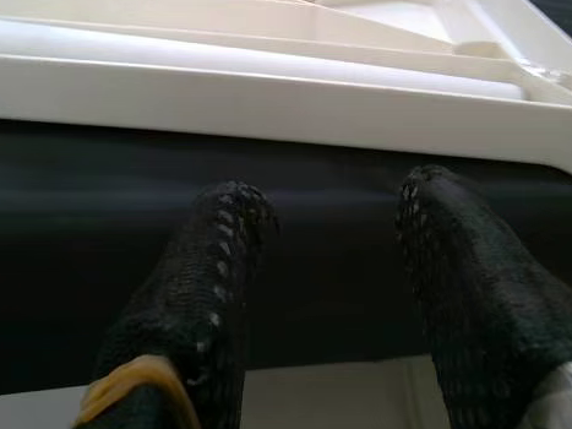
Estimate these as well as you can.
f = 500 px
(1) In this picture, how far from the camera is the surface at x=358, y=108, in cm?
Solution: 23.6 centimeters
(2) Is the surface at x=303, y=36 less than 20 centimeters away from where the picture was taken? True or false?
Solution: false
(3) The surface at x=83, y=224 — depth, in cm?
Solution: 21.0 centimeters
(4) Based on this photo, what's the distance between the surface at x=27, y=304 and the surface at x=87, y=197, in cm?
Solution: 5.5 centimeters
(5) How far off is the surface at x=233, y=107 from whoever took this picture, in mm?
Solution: 239 millimeters
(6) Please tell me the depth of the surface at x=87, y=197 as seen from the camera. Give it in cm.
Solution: 21.5 centimeters
